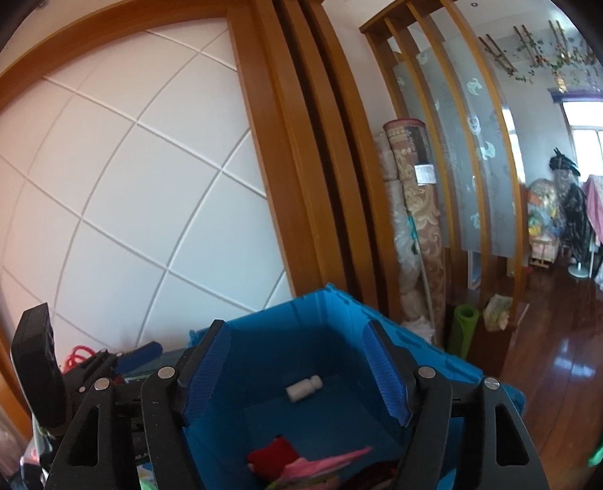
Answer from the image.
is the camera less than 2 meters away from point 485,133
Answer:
Yes
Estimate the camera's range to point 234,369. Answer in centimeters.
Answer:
58.0 centimeters
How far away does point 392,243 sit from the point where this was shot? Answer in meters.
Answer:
1.013 meters
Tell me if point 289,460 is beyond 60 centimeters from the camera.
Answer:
No
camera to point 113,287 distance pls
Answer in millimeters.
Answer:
692 millimeters
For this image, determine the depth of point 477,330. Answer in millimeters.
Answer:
1010 millimeters
